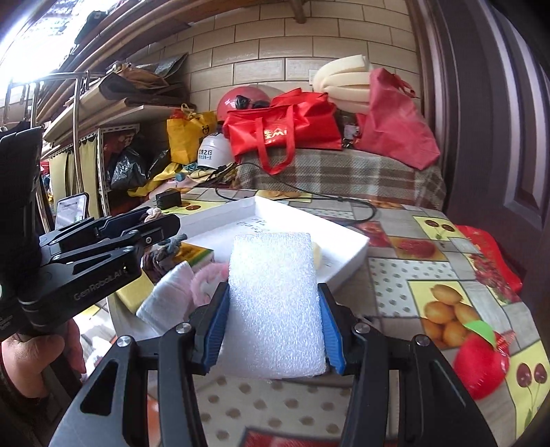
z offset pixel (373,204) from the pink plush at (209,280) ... 31.7 cm
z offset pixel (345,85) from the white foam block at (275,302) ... 47.3 cm
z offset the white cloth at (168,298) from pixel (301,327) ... 7.8 cm
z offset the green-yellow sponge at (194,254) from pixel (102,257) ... 15.9 cm
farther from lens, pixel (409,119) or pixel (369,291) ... Pixel (409,119)
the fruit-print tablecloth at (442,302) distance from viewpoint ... 19.5 cm
